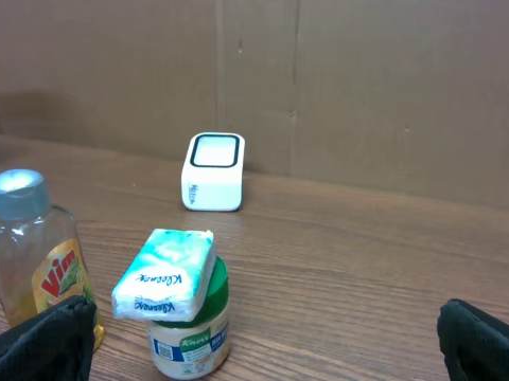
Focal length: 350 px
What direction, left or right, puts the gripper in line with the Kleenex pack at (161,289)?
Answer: Left.
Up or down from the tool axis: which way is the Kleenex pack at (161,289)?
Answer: Down.
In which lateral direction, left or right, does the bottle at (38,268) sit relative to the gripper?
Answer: Left.
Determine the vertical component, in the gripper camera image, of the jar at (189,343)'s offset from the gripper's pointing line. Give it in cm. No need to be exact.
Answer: 14 cm down.
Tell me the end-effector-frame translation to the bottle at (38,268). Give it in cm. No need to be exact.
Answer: 16 cm left, 8 cm down and 12 cm forward.
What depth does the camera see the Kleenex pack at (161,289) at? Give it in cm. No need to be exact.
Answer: Roughly 21 cm.
